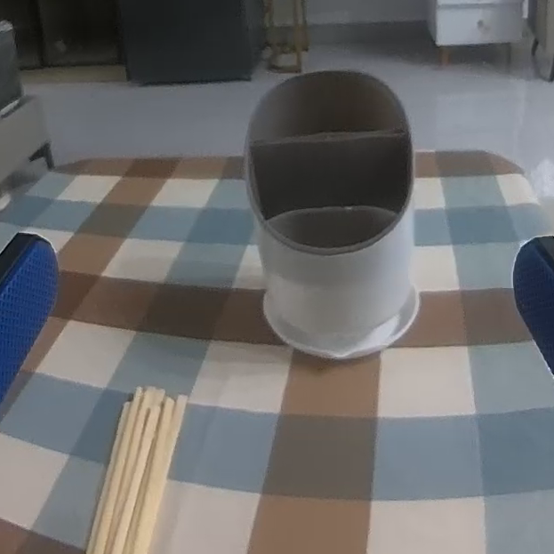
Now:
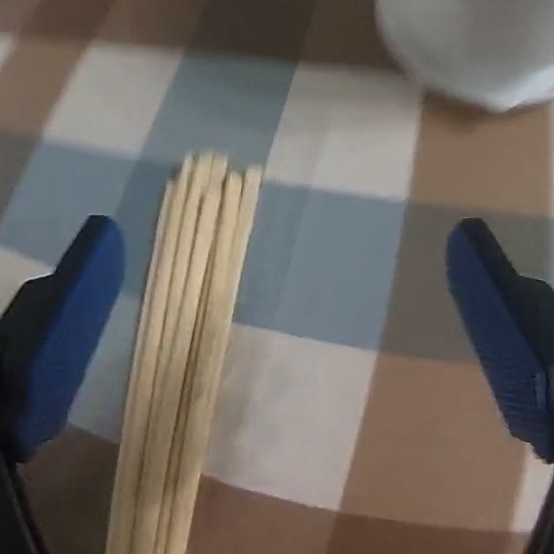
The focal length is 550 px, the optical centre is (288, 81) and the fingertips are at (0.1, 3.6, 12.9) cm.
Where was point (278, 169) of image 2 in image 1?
[197, 397]
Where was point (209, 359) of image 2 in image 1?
[151, 499]
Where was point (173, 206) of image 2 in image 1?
[129, 415]
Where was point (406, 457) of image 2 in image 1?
[283, 553]
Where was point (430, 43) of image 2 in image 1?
[293, 323]
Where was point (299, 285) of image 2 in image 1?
[209, 459]
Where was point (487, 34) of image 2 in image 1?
[322, 314]
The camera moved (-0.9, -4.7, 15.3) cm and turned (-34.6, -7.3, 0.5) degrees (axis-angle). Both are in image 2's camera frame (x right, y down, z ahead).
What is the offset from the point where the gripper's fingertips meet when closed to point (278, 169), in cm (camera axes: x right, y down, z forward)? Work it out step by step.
Match in image 1: (197, 397)
Lens distortion: too large to triangulate
Estimated depth ≈ 23.6 cm
Right of the camera = (x - centre x) × depth / focal length = (278 - 288) × 23.6 / 550 = -0.4 cm
Down from the camera = (y - centre y) × depth / focal length = (169 - 81) × 23.6 / 550 = 3.8 cm
From the fingertips = (right, down, depth) - fingertips = (-0.4, 3.8, 23.6) - (0.1, 3.6, 12.9) = (-0.5, 0.2, 10.7) cm
Would closing now pinch that exact spot? no
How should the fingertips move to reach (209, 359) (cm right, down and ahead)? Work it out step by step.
Match in image 1: (151, 499)
Lens distortion: too large to triangulate
Estimated depth ≈ 18.7 cm
Right of the camera ≈ -3.0 cm
Down from the camera ≈ 10.5 cm
From the fingertips = (right, down, depth) - fingertips = (-3.0, 10.5, 18.7) - (0.1, 3.6, 12.9) = (-3.1, 6.9, 5.8) cm
Would closing now pinch that exact spot? no
